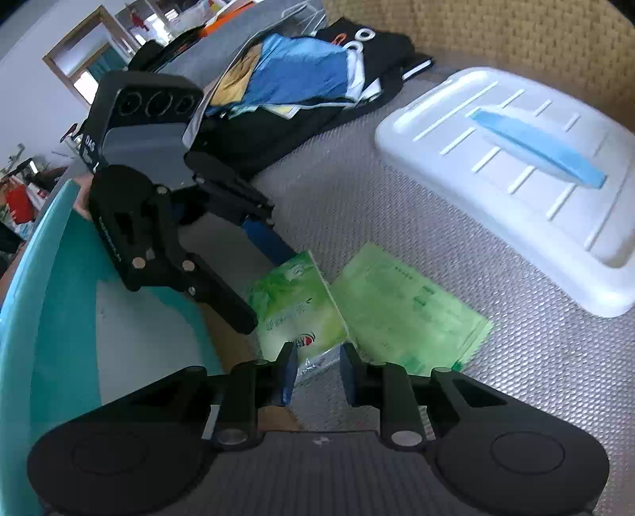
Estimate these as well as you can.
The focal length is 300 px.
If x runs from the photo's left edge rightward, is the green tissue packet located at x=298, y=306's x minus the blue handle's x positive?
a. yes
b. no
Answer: b
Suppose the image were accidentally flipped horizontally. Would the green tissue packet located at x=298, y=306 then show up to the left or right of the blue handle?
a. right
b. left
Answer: a
